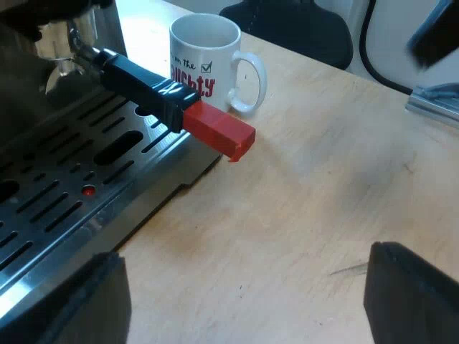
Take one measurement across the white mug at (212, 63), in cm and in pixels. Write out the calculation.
Physical size ≈ 10.5 cm
Opposite edges: (171, 63), (262, 63)
Size in the image = 262 - 171 = 91 px
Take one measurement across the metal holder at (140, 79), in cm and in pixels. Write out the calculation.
Physical size ≈ 2.8 cm
Opposite edges: (146, 113), (166, 78)
Size in the image = √((166 - 146)² + (113 - 78)²) = 40 px
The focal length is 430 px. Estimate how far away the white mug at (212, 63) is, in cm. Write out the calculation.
Distance from the camera = focal length × physical size / size in the image = 430 × 10.5 / 91 = 49.6 cm
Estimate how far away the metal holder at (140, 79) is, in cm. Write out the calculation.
Distance from the camera = focal length × physical size / size in the image = 430 × 2.8 / 40 = 30.1 cm
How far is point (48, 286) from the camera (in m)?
0.311
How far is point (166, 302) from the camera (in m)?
0.359
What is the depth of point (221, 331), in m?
0.347
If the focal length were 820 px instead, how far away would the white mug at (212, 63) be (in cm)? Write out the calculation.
Distance from the camera = focal length × physical size / size in the image = 820 × 10.5 / 91 = 94.6 cm
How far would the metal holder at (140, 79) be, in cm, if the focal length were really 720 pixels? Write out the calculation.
Distance from the camera = focal length × physical size / size in the image = 720 × 2.8 / 40 = 50.4 cm
